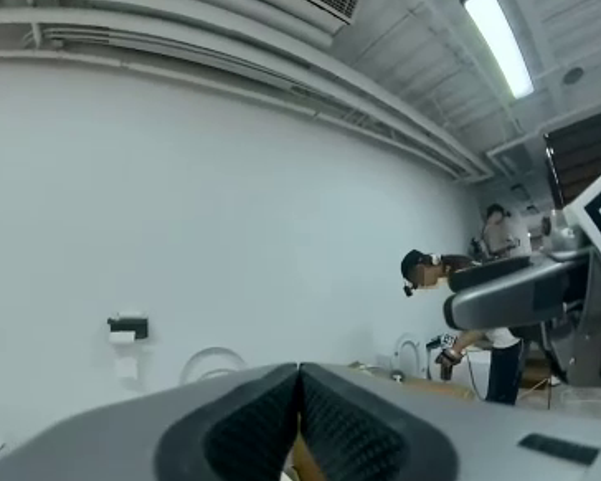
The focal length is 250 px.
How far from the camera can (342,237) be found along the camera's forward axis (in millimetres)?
1740

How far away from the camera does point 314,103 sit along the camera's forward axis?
1.80 meters

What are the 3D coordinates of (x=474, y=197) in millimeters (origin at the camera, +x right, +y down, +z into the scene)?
(2839, -705, 3570)

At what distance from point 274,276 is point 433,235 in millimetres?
1920

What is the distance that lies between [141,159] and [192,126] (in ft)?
1.20

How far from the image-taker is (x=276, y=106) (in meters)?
1.68

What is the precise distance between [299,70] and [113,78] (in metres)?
1.12

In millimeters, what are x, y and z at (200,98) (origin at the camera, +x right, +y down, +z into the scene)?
(-616, -889, 1360)

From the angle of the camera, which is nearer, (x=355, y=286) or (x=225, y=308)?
(x=225, y=308)

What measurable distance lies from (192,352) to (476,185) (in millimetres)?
4570

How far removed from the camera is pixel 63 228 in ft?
2.81

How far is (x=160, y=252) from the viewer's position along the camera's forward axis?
1.09 m

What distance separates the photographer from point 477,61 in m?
1.35

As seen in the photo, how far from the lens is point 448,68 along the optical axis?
5.448 ft

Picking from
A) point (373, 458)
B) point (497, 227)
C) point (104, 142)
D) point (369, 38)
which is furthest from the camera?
point (497, 227)

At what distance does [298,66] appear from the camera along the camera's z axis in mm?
1358

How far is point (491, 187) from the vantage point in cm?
352.9

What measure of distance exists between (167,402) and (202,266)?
47.60 inches

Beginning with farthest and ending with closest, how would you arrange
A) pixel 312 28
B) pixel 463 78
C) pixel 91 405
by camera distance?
pixel 463 78 → pixel 312 28 → pixel 91 405

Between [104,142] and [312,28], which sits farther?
[312,28]

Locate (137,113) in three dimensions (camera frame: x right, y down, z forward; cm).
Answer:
(-89.2, -70.8, 113.4)

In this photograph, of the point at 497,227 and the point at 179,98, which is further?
the point at 497,227

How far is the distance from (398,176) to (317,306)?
158.3cm
